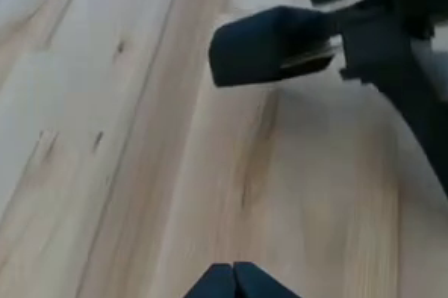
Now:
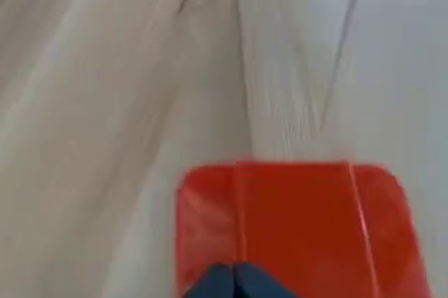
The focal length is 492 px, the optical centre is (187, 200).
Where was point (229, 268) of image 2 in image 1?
on the gripper
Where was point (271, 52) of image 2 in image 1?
[316, 220]
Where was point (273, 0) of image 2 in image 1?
[308, 178]
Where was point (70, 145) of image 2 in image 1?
out of view
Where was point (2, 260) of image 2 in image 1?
out of view
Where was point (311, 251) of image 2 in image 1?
out of view
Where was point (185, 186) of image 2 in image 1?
out of view
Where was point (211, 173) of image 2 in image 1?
out of view
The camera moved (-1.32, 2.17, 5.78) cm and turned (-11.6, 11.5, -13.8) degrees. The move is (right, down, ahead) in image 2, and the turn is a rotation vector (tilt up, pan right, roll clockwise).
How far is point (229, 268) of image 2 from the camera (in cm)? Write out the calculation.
In image 1: it moves with the camera, so can't triangulate
Depth ≈ 10.2 cm
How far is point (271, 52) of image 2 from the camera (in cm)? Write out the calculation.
In image 1: (316, 220)
Lens distortion: small
With the camera's turn undone = (316, 220) rotated by (11.6, -11.5, 13.8) degrees = (219, 139)
Shift in y = 139 - 52 = 87 px
Pixels from centre = 139 - 200 = -61 px
Depth = (focal length · move down - pixels from centre · move ahead) / shift = (492 · 2.17 - (-61) · 5.78) / 87 = (1067.64 - (-352.58)) / 87 = 1420.22 / 87 = 16.3 cm
